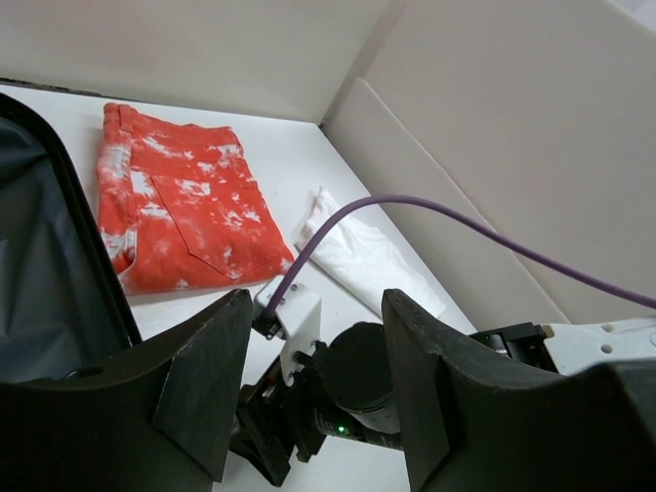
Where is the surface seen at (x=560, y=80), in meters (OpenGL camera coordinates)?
(0.390, 0.292, -0.676)

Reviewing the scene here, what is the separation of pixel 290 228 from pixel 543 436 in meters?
0.64

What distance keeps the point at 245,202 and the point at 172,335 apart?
1.643 feet

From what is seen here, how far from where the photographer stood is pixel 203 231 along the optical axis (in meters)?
0.50

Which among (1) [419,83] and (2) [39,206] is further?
(1) [419,83]

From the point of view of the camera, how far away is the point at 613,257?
668mm

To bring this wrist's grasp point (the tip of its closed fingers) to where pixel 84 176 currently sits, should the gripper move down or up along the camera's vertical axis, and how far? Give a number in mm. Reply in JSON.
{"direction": "up", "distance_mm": 111}

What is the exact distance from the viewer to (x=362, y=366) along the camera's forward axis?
0.25 metres

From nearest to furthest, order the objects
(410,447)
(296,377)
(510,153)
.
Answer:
(410,447)
(296,377)
(510,153)

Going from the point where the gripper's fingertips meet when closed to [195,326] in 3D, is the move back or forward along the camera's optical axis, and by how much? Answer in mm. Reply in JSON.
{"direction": "back", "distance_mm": 47}

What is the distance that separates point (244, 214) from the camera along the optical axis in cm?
56.5

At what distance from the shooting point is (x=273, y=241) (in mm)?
559

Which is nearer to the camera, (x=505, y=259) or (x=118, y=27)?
(x=118, y=27)

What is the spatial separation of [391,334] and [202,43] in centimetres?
68.7

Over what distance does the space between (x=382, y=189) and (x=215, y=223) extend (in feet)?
1.67

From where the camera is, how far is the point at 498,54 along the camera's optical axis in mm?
733

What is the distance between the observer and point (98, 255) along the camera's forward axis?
1.055 ft

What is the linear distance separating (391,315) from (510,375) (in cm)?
6.1

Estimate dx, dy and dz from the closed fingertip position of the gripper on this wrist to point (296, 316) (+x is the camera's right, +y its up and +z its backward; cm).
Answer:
(-2.1, -3.4, -16.2)

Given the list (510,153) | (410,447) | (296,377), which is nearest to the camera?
(410,447)

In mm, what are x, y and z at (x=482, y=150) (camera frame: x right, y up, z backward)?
(296, 199, -781)

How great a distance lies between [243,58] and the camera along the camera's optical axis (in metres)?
0.73

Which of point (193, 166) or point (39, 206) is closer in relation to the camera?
point (39, 206)

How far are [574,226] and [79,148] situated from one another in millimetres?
785

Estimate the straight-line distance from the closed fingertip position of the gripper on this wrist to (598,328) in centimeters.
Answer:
24.3

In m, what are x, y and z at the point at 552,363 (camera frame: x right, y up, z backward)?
(0.153, -0.077, -0.274)

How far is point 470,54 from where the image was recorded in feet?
2.51
